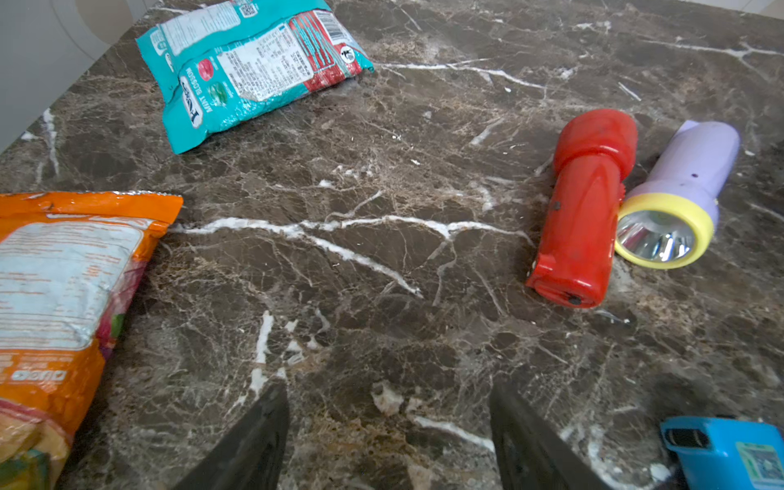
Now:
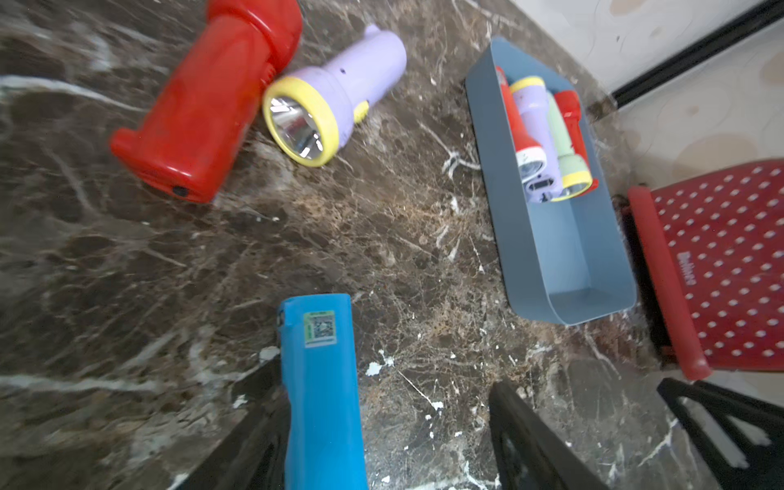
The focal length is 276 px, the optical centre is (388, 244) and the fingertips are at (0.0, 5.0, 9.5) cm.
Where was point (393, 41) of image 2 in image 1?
[724, 129]
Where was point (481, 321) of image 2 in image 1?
out of view
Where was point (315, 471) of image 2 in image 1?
out of view
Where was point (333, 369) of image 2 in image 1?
out of view
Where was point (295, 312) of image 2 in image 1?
[723, 438]
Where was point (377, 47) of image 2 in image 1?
[711, 141]
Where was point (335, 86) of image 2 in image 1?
[703, 193]
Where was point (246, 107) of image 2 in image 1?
[614, 225]
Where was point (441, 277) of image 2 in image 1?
out of view
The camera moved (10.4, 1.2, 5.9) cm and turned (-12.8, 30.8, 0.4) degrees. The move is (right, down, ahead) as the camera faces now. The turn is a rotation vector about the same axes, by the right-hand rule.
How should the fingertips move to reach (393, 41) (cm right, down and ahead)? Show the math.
Match in image 1: (724, 129)
Lens distortion: small
With the camera's turn undone = (724, 129) rotated by (12.8, -30.8, -0.4) degrees = (501, 103)
Shift in x = 501 - 393 = 108 px
Pixels from centre = 501 - 388 = 113 px
Depth = (focal length × move right - pixels from centre × move ahead) / shift = (276 × 10.4 - 113 × 5.9) / 108 = (2870.4 - 666.7) / 108 = 2203.7 / 108 = 20.4 cm
Right of the camera ≈ 0.4 cm
Down from the camera ≈ -14.1 cm
From the fingertips = (right, down, depth) - fingertips = (0.4, -14.1, 20.4) - (0.0, 5.0, 9.5) = (0.4, -19.1, 10.9) cm
Would closing now pinch that exact spot? no
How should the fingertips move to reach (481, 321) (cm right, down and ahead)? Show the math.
Match in image 1: out of view, so can't triangulate
Depth by eye ≈ 23.3 cm
Right of the camera ≈ 7.9 cm
Down from the camera ≈ 6.1 cm
From the fingertips = (right, down, depth) - fingertips = (7.9, 6.1, 23.3) - (0.0, 5.0, 9.5) = (7.9, 1.1, 13.8) cm
Would closing now pinch that exact spot? no
